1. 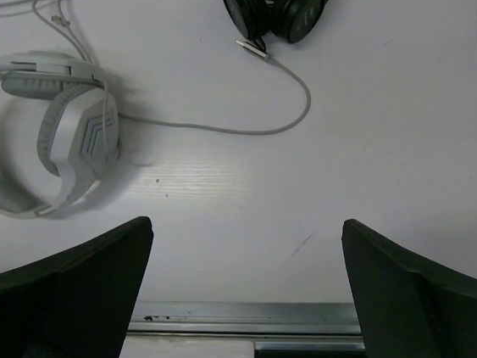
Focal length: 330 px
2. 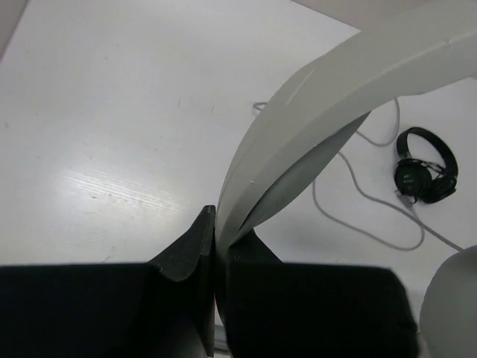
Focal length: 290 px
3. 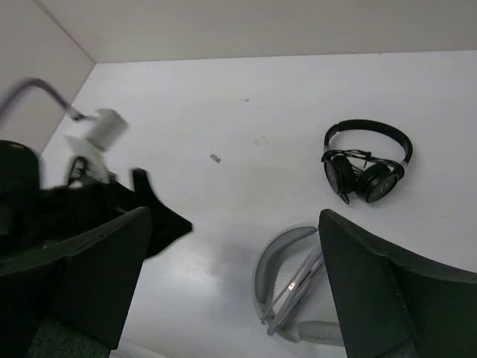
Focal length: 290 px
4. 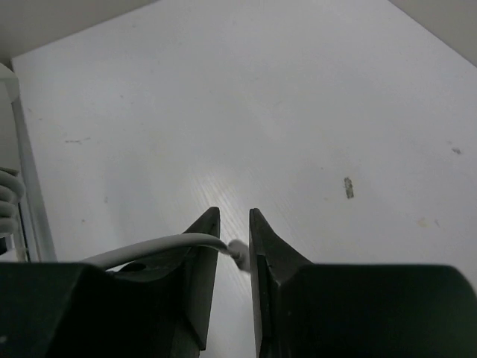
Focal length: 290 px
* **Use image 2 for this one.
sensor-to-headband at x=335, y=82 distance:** 8 centimeters.
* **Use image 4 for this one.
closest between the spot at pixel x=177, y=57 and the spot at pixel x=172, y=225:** The spot at pixel x=172, y=225.
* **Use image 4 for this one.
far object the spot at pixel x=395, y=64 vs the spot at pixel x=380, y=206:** The spot at pixel x=395, y=64.
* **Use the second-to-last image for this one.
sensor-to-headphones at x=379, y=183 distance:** 46 centimeters.
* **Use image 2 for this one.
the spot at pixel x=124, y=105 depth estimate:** 53 centimeters.
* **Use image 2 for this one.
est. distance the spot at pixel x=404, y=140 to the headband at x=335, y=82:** 64 centimeters.
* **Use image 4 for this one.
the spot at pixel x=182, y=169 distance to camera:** 42 centimeters.
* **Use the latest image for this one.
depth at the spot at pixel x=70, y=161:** 44 centimeters.
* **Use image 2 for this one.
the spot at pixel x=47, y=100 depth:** 50 centimeters.
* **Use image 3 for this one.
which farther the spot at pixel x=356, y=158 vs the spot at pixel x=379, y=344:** The spot at pixel x=356, y=158.
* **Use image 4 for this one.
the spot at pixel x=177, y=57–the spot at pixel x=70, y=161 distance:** 26 centimeters.
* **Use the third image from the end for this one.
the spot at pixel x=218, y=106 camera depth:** 57 centimeters.
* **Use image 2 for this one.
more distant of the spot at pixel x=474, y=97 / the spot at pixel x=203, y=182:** The spot at pixel x=474, y=97.
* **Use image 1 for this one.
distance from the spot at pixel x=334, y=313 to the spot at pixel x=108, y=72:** 43 centimeters.
